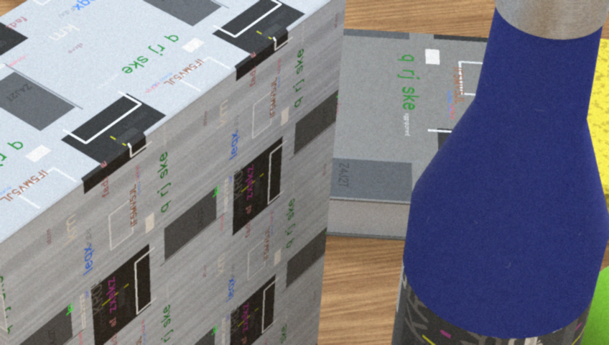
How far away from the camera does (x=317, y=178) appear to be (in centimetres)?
47.2

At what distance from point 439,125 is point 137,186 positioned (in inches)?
11.22

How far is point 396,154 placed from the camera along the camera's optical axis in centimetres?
63.4

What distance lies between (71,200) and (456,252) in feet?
0.387

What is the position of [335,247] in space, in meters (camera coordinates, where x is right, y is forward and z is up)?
(0.013, 0.621, -0.032)

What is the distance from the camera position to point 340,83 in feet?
2.192

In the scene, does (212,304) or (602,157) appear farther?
(602,157)

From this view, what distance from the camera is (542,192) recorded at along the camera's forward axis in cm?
40.8

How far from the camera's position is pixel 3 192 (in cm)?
35.8

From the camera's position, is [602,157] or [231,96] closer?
[231,96]

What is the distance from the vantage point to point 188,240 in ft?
1.380

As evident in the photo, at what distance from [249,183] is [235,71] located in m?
0.048

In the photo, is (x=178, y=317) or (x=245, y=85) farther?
(x=178, y=317)

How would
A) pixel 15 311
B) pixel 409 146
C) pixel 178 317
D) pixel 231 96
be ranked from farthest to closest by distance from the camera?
1. pixel 409 146
2. pixel 178 317
3. pixel 231 96
4. pixel 15 311

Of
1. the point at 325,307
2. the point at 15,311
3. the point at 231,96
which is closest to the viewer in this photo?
the point at 15,311

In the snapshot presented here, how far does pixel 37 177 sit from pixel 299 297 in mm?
160

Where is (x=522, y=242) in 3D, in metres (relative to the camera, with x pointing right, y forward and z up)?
(0.061, 0.413, -0.020)

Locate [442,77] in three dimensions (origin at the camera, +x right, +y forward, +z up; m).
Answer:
(0.063, 0.674, 0.043)

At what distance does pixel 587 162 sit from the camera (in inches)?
16.28

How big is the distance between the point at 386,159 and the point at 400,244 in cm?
3.7

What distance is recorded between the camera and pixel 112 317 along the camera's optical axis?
40.5 cm

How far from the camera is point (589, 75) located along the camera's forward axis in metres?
0.394

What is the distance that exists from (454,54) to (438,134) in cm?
6.0
